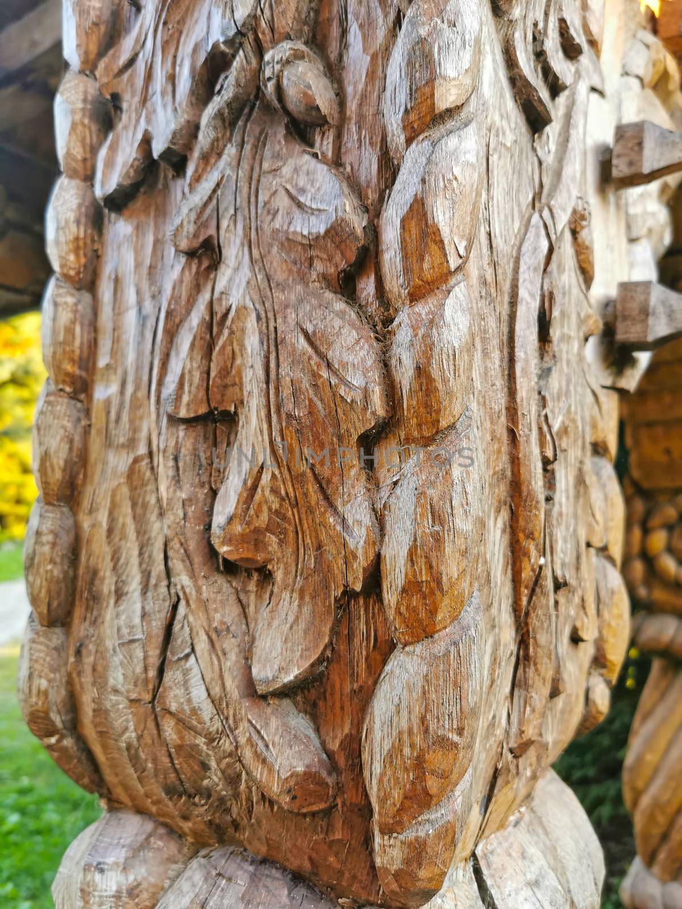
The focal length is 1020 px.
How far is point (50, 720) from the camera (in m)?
0.696
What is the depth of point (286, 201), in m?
0.605
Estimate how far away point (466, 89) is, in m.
0.566
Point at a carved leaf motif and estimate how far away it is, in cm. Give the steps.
Position in the image: (290, 388)
Endpoints: (272, 116), (304, 675)
Size in pixels = √((304 - 272)² + (675 - 116)²) = 560 px
Physical size ≈ 33.0 cm
Depth = focal length · physical size / size in pixels = 1020 · 33.0 / 560 = 60.1 cm
